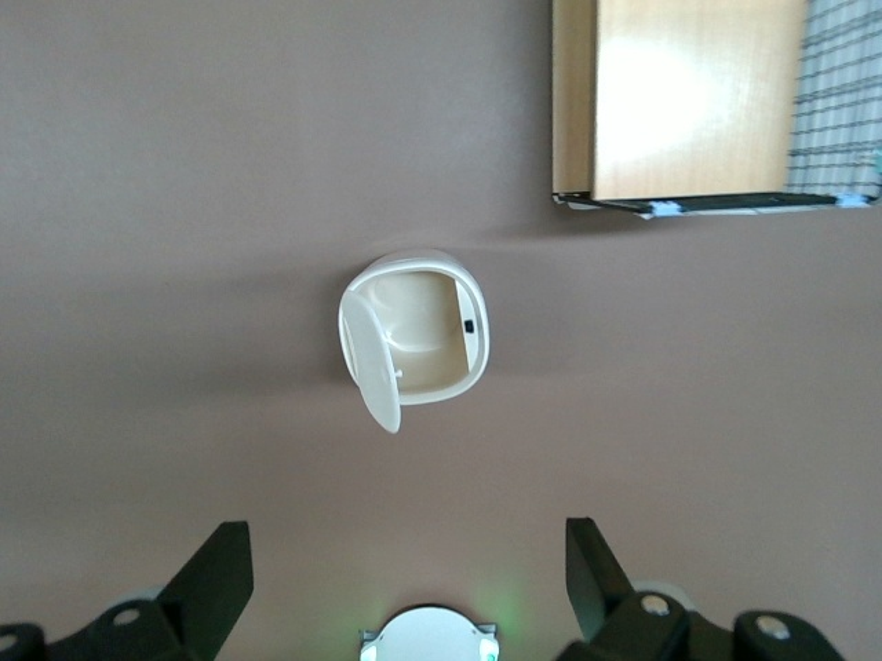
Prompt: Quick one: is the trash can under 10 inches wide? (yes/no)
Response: yes

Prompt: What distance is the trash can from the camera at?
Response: 22.4 inches

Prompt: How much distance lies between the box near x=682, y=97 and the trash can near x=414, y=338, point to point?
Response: 13.0 inches

